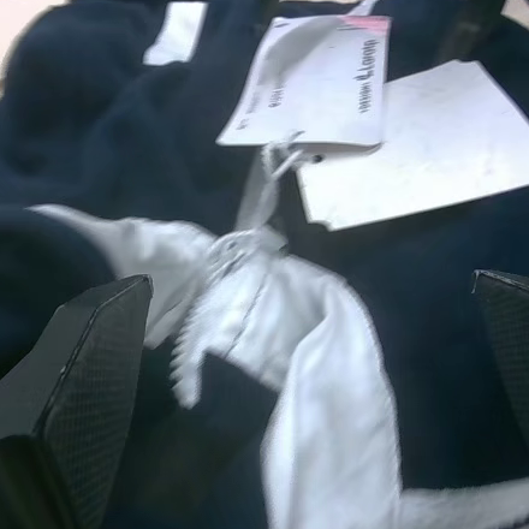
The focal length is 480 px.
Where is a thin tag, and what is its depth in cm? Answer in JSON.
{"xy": [316, 73], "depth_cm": 21.0}
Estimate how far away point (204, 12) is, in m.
0.278
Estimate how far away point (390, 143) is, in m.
0.180
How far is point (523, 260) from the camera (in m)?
0.139
